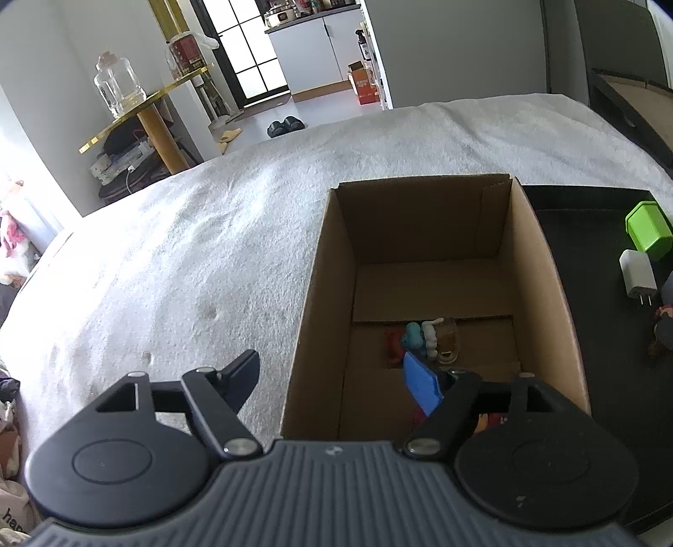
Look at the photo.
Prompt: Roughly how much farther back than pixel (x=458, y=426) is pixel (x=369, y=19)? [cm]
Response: 91.7

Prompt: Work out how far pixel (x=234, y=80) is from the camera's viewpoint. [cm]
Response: 248.1

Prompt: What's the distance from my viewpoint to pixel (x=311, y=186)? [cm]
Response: 44.4

